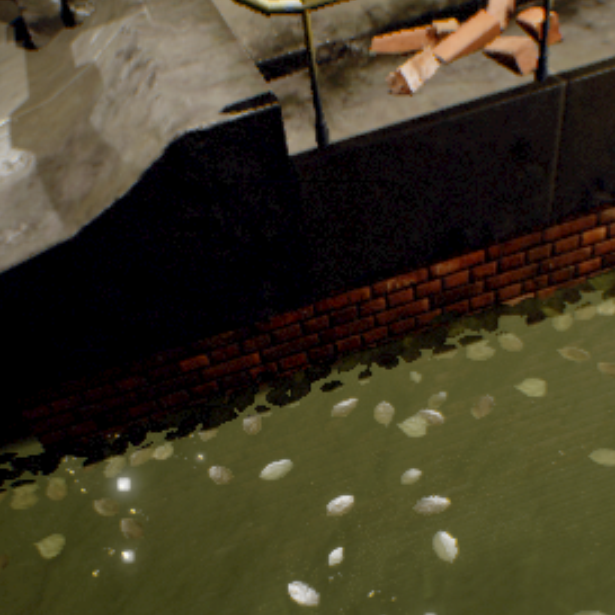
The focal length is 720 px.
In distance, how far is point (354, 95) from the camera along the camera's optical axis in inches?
143

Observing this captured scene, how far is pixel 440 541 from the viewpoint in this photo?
119 inches

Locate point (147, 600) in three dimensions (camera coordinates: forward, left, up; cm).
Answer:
(482, 115, -210)

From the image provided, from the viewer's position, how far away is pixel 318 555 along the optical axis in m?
5.09

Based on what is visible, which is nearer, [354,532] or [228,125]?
[228,125]

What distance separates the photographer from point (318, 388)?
4107 millimetres

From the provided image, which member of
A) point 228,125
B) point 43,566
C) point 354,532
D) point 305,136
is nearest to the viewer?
point 228,125

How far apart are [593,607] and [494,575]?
92 centimetres

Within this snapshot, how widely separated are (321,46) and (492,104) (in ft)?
3.24

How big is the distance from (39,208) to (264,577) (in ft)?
10.2

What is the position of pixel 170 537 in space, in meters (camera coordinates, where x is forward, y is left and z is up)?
(4.49, 0.90, -1.51)

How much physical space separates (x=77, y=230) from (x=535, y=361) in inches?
112

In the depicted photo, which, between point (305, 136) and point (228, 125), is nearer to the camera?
point (228, 125)

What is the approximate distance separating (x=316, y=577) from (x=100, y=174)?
11.3 ft

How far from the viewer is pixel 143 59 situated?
12.0ft

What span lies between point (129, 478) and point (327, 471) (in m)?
1.27

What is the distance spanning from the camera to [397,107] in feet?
11.4

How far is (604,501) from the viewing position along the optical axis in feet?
19.0

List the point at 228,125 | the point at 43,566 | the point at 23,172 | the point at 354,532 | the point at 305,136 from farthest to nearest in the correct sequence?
1. the point at 354,532
2. the point at 43,566
3. the point at 23,172
4. the point at 305,136
5. the point at 228,125

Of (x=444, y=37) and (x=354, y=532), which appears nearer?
(x=444, y=37)

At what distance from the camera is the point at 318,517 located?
4.81 metres

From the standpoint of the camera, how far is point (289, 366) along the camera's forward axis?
12.9ft

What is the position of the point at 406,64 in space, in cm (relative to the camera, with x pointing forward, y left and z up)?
(357, -44, 105)
